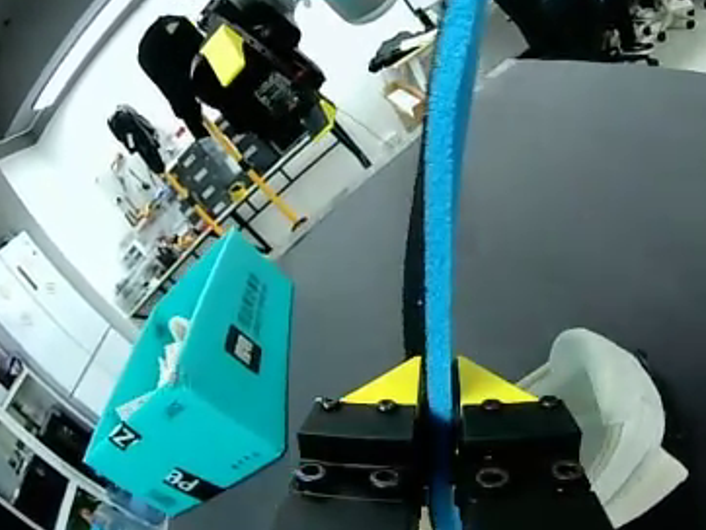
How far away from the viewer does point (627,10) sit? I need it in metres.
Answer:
1.771
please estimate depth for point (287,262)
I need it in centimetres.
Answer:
91.1
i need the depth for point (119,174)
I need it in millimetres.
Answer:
3165
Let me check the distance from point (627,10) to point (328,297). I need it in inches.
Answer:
102.2
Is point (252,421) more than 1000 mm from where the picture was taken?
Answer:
Nope.
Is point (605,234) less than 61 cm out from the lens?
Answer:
Yep.
